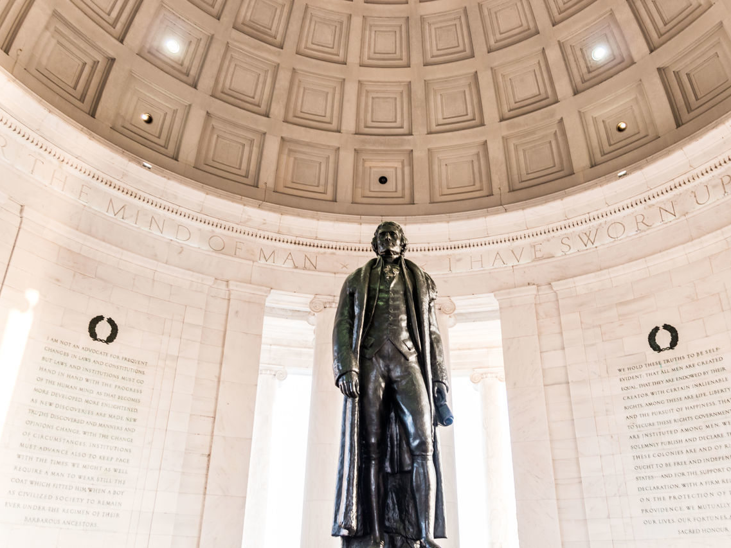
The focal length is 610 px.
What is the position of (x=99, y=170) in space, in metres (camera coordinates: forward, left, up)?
(12.50, 5.35, 2.09)

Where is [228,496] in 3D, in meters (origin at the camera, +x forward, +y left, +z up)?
(11.80, 2.62, -4.27)

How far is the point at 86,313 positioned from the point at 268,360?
7628 mm

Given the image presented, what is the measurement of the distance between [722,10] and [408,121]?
288 inches

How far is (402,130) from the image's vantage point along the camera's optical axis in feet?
52.7

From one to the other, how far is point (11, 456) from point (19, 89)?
639cm

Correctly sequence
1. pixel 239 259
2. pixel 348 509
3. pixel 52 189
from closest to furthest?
pixel 348 509
pixel 52 189
pixel 239 259

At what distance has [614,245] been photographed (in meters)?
12.9

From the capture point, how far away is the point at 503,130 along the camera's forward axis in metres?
15.4

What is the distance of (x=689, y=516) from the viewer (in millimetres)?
10317

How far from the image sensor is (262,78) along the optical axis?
15.6 metres

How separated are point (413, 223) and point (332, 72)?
458 cm

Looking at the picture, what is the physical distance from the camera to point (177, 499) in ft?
37.7

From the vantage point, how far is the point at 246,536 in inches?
650

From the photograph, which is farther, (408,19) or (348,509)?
(408,19)

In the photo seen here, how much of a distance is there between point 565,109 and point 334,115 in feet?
19.0

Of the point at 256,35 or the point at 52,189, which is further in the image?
the point at 256,35

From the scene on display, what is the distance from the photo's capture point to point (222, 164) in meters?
15.1

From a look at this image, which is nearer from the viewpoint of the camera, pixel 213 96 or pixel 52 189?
pixel 52 189

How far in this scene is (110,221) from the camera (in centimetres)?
1252

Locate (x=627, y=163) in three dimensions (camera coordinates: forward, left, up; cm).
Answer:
(1362, -587, 248)

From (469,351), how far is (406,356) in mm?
13735

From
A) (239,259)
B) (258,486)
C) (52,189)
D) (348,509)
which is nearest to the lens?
(348,509)
